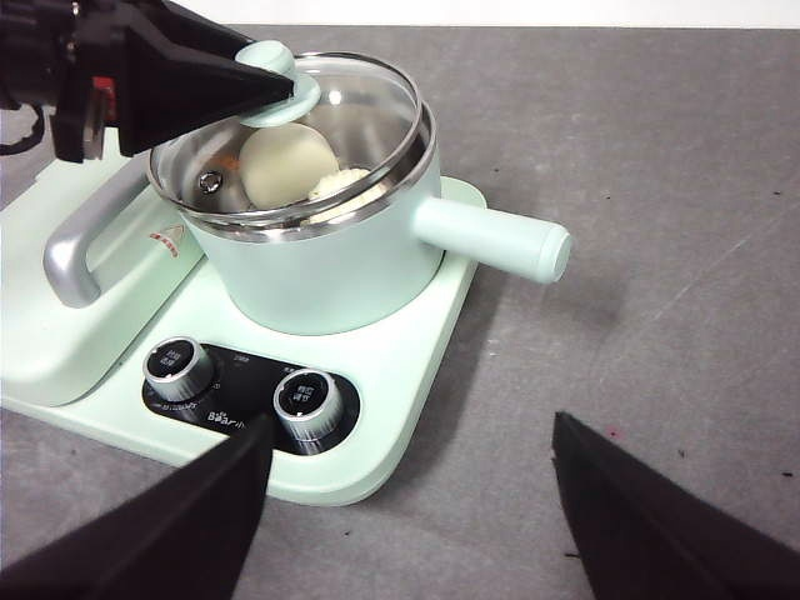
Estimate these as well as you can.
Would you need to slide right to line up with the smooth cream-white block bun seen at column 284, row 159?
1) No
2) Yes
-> 1) No
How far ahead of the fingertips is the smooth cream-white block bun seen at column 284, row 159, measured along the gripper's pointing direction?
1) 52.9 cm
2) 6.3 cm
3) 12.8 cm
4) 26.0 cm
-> 4) 26.0 cm
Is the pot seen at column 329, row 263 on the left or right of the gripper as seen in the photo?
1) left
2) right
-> 1) left
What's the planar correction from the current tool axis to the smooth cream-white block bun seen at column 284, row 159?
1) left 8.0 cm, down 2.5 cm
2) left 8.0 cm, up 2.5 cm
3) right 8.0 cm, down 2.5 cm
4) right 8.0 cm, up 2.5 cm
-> 2) left 8.0 cm, up 2.5 cm
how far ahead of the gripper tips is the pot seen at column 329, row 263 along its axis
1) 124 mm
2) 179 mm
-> 2) 179 mm
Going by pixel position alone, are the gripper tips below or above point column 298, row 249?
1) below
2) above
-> 1) below
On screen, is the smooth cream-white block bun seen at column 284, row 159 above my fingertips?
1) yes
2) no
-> 1) yes
